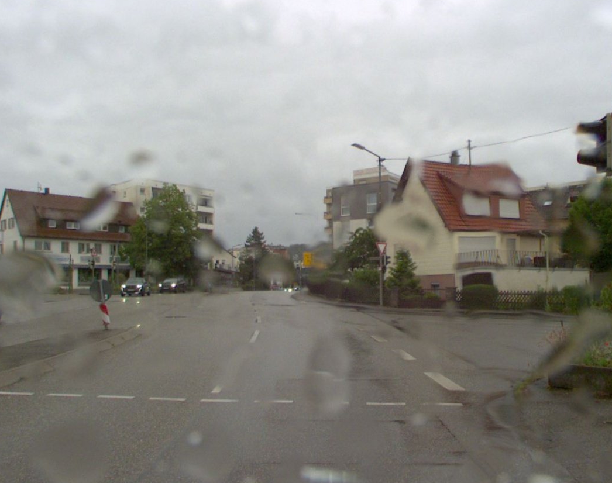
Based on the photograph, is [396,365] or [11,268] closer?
[396,365]

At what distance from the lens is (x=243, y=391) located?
25.1 feet

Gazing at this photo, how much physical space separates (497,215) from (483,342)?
74.3ft

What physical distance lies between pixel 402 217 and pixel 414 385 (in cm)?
2987

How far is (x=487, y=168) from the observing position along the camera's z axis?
38.5 m

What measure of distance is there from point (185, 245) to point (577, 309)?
225 feet

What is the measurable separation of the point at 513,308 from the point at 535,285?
17.3ft

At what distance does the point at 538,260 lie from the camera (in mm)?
30796

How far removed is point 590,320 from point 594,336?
63 cm

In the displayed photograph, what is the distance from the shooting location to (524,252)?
114 feet

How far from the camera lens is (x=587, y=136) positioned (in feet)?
19.0

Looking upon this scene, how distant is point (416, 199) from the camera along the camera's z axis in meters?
35.8

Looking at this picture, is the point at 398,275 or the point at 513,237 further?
the point at 513,237

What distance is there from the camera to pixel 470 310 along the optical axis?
2593cm

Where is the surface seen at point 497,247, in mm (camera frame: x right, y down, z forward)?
(11483, 350, 33413)

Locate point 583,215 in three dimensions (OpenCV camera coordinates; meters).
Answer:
(19.66, -1.80, 39.27)

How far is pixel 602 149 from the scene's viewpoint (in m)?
5.70

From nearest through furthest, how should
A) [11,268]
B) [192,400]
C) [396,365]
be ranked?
[192,400] → [396,365] → [11,268]

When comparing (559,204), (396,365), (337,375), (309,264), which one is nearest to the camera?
(337,375)

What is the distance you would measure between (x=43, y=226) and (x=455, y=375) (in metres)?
73.6

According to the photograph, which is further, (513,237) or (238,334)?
(513,237)

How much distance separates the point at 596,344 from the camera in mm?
7121

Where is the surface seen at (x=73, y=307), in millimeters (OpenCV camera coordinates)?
(-5844, 1674, 14601)
